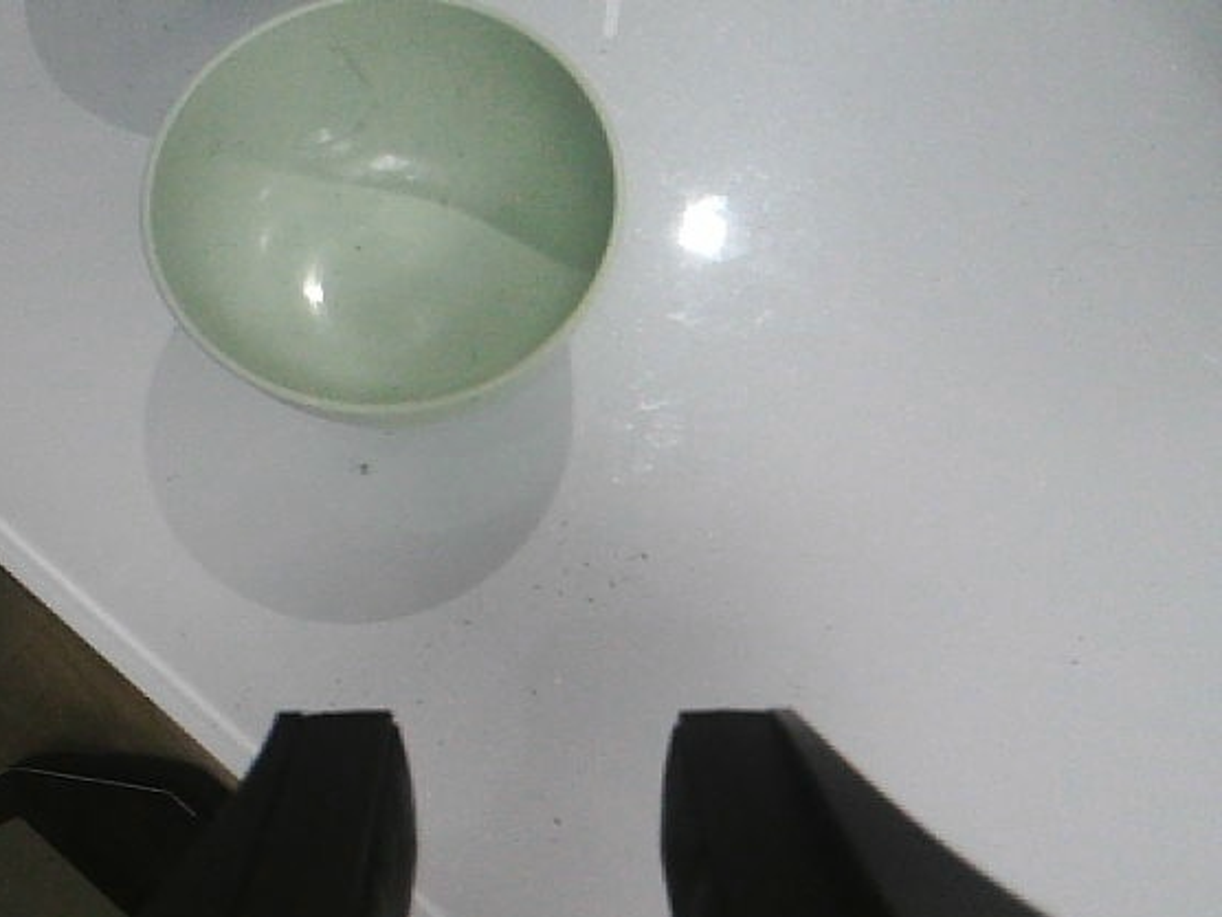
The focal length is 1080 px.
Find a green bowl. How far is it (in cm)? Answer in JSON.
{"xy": [379, 199], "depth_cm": 37.0}
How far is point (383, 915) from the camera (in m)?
0.10
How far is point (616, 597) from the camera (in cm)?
32.8
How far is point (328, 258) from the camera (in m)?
0.36
